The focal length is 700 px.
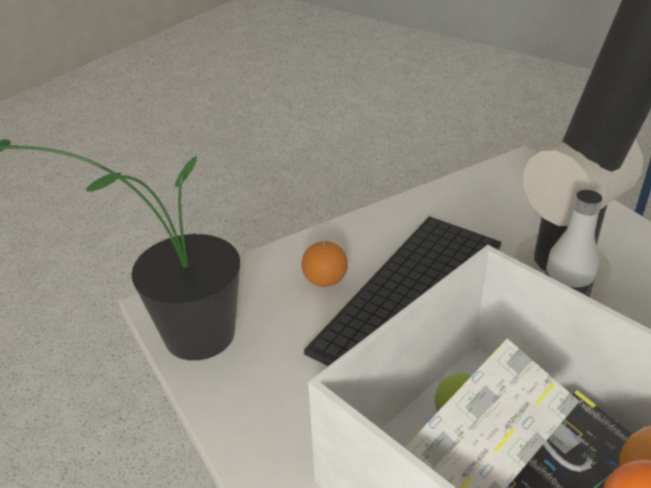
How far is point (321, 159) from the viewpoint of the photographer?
2.559 m

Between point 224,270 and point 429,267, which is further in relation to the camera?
point 429,267

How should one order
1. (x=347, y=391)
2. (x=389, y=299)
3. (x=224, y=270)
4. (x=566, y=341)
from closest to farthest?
(x=347, y=391) → (x=566, y=341) → (x=224, y=270) → (x=389, y=299)

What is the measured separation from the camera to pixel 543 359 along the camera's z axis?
86.2 cm

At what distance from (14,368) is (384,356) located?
1359 millimetres

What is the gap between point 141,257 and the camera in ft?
3.037

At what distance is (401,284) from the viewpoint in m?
1.032

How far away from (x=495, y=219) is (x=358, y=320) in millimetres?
344

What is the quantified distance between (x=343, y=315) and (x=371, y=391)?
0.212m

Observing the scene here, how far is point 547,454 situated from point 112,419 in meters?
1.196

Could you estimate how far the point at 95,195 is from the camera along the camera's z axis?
2.417 metres

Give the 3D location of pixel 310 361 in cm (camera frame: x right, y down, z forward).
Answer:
(-2.0, 15.7, 94.0)

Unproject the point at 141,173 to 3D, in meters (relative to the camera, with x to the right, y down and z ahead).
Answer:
(-0.654, -0.250, 2.516)

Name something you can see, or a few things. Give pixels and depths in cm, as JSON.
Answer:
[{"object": "box", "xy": [493, 422], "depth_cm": 68.8}]

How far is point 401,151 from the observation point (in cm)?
258.6

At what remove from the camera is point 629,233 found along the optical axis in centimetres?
113.6

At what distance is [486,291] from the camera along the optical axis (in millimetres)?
881
